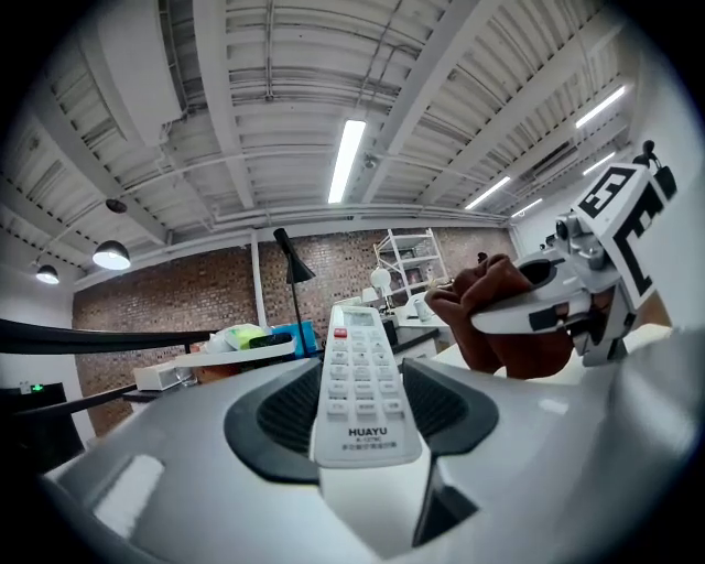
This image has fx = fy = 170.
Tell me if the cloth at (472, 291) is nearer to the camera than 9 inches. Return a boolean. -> true
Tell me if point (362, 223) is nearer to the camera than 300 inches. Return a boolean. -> true
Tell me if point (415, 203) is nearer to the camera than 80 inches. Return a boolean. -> false
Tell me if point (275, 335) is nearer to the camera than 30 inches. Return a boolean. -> true
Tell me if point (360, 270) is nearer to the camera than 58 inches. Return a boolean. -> false
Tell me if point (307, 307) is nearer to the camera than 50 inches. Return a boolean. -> false
